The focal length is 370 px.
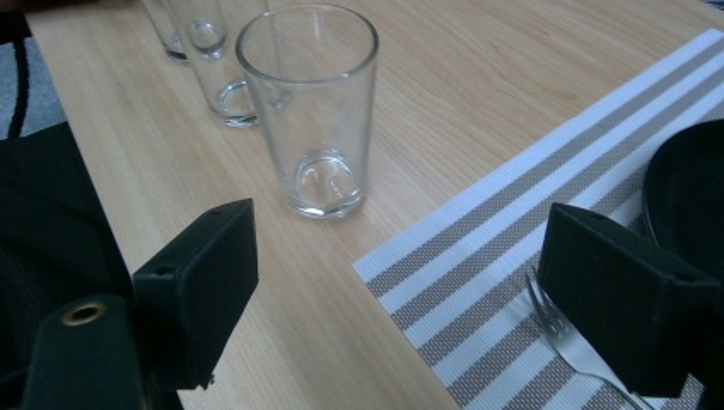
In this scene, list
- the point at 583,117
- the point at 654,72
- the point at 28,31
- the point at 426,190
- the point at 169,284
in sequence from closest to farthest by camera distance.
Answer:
1. the point at 169,284
2. the point at 426,190
3. the point at 583,117
4. the point at 654,72
5. the point at 28,31

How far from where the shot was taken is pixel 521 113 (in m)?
0.299

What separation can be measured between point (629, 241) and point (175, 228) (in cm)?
23.5

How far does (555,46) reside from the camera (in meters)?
0.353

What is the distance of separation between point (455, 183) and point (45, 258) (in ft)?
0.934

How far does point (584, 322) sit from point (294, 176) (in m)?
0.156

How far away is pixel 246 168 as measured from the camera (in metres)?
0.263

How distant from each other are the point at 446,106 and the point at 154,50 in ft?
0.887

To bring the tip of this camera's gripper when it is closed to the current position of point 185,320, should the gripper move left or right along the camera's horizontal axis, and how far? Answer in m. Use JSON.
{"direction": "left", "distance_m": 0.040}

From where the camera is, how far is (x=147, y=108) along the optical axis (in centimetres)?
29.7

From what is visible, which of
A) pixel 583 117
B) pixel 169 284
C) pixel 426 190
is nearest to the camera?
pixel 169 284

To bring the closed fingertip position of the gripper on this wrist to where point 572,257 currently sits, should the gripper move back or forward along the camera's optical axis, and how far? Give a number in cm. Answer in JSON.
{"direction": "back", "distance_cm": 2.7}

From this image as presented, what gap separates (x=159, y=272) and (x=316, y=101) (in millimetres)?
109

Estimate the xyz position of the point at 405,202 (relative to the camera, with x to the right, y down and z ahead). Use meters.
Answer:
(0.029, -0.001, 0.248)

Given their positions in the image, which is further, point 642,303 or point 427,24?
point 427,24

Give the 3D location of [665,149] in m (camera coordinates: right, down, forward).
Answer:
(0.201, -0.036, 0.243)

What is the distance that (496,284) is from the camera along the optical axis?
0.710 feet

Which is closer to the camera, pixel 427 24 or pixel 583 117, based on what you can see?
pixel 583 117

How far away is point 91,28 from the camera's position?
359mm

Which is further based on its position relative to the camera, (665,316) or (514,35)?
(514,35)

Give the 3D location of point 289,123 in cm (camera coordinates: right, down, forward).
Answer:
(-3.3, -3.7, 16.9)

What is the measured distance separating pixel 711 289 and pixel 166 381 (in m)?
0.096

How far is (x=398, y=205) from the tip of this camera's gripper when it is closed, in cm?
13.6

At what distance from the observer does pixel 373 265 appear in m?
0.222

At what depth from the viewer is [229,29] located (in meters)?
0.218

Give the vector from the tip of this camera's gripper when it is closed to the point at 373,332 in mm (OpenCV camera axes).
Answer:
(-3, 62, 88)

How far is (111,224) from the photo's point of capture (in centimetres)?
23.6
